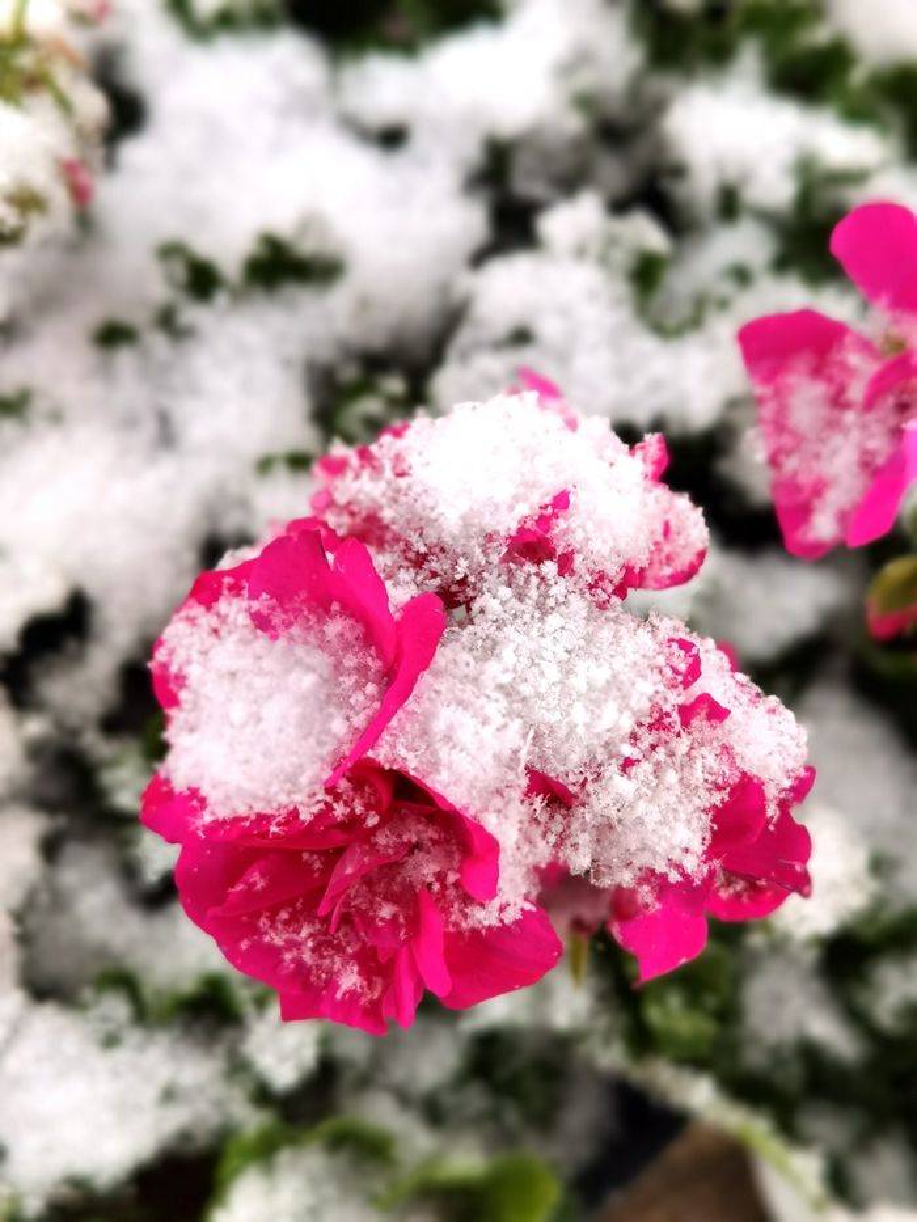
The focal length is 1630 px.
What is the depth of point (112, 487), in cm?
24.0
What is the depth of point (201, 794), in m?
0.152
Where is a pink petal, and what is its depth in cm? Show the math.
Pixel: (810, 413)
Edges: (802, 311), (823, 554)
Span in pixels = √((823 - 802)² + (554 - 311)²) = 244 px
Physical span ≈ 2.8 cm
Distance from the camera = focal length · physical span / span in pixels = 1630 · 2.8 / 244 = 18.7 cm
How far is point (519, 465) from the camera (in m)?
0.160
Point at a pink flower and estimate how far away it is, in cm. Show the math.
Pixel: (359, 901)
Edges: (147, 819), (560, 948)
Span in pixels = √((560 - 147)² + (948 - 819)²) = 433 px
Physical span ≈ 4.0 cm
Distance from the camera = focal length · physical span / span in pixels = 1630 · 4.0 / 433 = 15.1 cm
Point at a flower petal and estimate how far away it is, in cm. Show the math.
Pixel: (499, 958)
Edges: (440, 998), (553, 931)
Span in pixels = √((553 - 440)² + (998 - 931)²) = 131 px
Physical span ≈ 1.2 cm
Distance from the camera = focal length · physical span / span in pixels = 1630 · 1.2 / 131 = 14.9 cm
